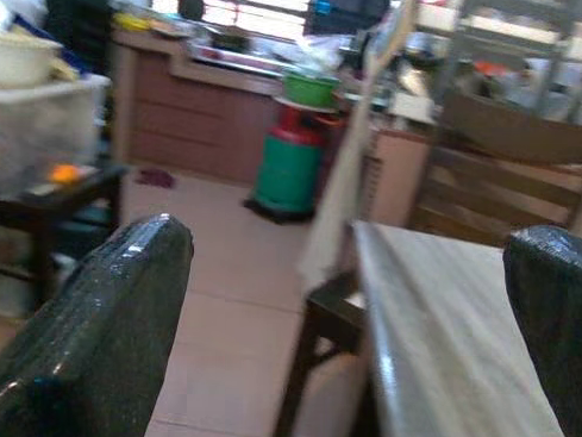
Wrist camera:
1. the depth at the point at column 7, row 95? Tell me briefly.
About 961 mm from the camera.
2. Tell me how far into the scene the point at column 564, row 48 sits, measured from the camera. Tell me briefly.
1077 mm.
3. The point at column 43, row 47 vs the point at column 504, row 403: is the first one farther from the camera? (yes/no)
yes
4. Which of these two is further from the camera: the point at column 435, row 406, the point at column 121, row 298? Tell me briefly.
the point at column 435, row 406
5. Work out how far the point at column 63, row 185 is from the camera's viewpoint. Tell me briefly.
Maybe 1175 mm.
